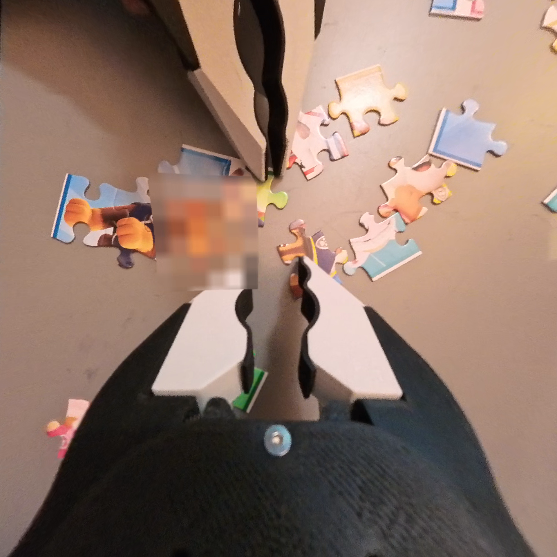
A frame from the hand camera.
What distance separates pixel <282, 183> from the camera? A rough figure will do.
16 cm
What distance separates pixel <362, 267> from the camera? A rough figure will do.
16 cm
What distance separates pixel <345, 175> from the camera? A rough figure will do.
16 cm
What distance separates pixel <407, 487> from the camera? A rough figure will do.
4 cm
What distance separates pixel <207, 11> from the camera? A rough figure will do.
9 cm
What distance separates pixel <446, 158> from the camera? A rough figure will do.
16 cm
